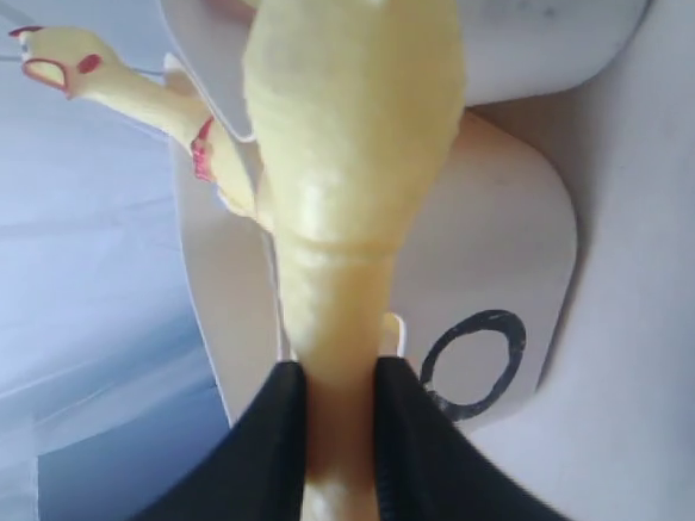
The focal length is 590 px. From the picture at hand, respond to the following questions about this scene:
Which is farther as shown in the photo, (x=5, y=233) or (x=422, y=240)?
(x=5, y=233)

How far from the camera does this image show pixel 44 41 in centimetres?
35.8

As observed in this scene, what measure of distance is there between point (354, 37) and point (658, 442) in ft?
0.740

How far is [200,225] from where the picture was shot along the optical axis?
16.75 inches

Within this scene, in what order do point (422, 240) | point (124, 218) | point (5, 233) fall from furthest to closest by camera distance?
point (124, 218) > point (5, 233) > point (422, 240)

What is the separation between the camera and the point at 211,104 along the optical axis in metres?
0.240

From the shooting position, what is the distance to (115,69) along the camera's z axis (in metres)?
0.363

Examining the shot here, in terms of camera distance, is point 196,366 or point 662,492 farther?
point 196,366

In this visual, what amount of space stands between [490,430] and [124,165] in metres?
0.402

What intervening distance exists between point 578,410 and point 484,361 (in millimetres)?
56

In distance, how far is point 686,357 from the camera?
0.223m

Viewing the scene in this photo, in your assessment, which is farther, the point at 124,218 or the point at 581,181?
the point at 124,218

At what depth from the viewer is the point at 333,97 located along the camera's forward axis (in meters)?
0.088

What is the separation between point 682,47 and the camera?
200 mm

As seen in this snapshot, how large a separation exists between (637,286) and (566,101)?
0.270 feet

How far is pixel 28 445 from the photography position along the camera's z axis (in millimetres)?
783

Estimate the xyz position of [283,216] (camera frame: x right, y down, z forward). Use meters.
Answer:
(-0.011, -0.008, 0.103)

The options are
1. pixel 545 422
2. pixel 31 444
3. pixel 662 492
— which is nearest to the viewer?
pixel 662 492

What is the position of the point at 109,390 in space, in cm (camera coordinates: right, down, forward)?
(-32.1, 17.5, 79.6)

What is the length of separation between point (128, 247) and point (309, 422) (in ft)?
1.782

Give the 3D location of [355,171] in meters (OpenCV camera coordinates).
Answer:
(0.001, -0.014, 0.091)

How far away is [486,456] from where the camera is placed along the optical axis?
1.176 ft
